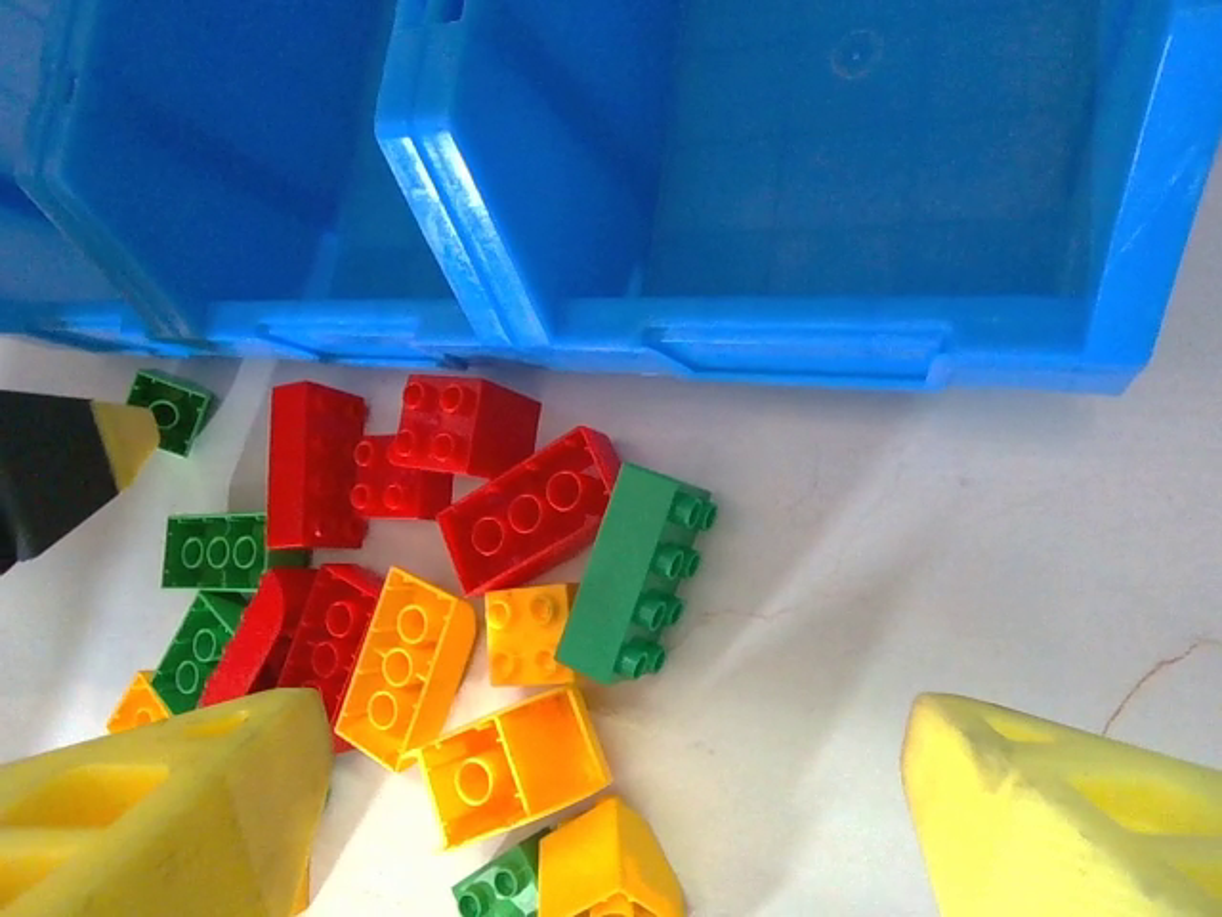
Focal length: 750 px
<question>To set a sponge in the same half of the image as the yellow lego @ [417, 648], should the robot put it in the left or right half?</question>
<answer>Left.</answer>
<question>Turn the photo upside down with a half-turn. Is the yellow lego @ [417, 648] then to the left or right of the long green brick @ [659, 514]?</question>
<answer>Right.</answer>
